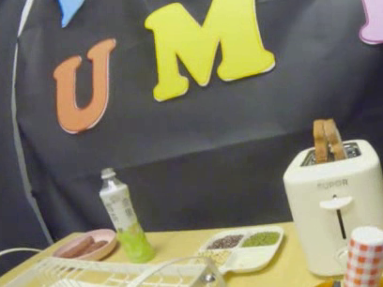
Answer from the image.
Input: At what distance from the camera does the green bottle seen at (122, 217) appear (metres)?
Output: The camera is separated from the green bottle seen at (122, 217) by 0.588m.
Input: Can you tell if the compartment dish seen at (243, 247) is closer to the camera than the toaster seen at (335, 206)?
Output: No.
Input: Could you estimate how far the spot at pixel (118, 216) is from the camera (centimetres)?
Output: In this image, the depth of the spot at pixel (118, 216) is roughly 58.8cm.
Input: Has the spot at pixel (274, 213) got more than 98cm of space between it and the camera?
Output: No.
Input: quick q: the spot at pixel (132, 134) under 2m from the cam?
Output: Yes.
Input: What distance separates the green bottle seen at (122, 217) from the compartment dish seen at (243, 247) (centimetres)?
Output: The Euclidean distance from the green bottle seen at (122, 217) to the compartment dish seen at (243, 247) measures 25.5cm.
